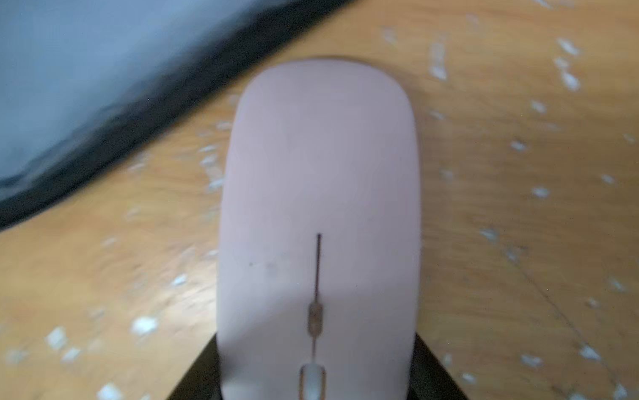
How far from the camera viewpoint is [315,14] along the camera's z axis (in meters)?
0.099

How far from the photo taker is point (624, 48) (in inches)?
3.87

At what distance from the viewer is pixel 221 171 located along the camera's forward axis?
4.04 inches

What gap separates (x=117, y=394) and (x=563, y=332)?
161mm

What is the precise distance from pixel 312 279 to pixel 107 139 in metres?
0.089

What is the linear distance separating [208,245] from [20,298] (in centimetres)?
8.2

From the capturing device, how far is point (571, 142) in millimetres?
100

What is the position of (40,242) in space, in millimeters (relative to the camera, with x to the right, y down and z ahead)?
(-110, 15, 106)

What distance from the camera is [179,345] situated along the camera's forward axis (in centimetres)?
10.6

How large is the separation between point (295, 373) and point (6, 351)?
12.7 cm

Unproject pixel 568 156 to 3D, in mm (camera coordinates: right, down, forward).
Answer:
(83, -14, 100)

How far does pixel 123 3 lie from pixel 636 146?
180 millimetres

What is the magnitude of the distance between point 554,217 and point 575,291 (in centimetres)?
2.3

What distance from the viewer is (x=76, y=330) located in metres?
0.108

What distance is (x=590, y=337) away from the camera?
0.333 ft

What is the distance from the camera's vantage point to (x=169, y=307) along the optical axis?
106 mm

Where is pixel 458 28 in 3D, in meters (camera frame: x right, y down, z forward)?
(0.048, -0.056, 0.099)

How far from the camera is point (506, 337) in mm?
102
